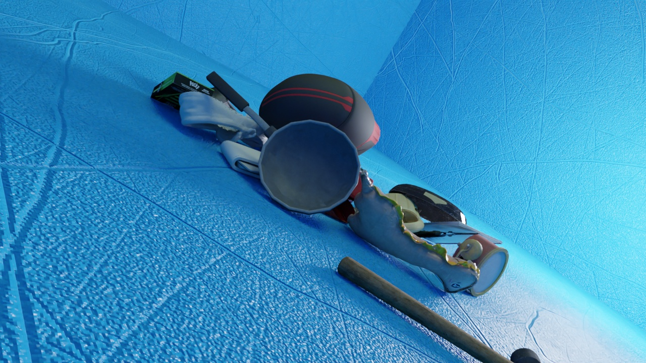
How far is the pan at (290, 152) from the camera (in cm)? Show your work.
Opposite edges: (207, 80), (355, 148)
Real span parallel to the image plane ≈ 29.6 cm
Apparent span = √((355 − 207)² + (148 − 80)²) = 163 px
Focal length ≈ 460 px
Distance from the camera = focal length × real span / apparent span = 460 × 29.6 / 163 = 83.5 cm
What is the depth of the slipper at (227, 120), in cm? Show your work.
Opposite edges: (179, 102), (266, 140)
Real span parallel to the image plane ≈ 20.0 cm
Apparent span = √((266 − 179)² + (140 − 102)²) = 95 px
Distance from the camera = focal length × real span / apparent span = 460 × 20.0 / 95 = 96.8 cm
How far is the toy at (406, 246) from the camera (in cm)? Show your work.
Opposite edges: (356, 196), (465, 290)
Real span parallel to the image plane ≈ 25.9 cm
Apparent span = √((465 − 356)² + (290 − 196)²) = 144 px
Distance from the camera = focal length × real span / apparent span = 460 × 25.9 / 144 = 82.7 cm
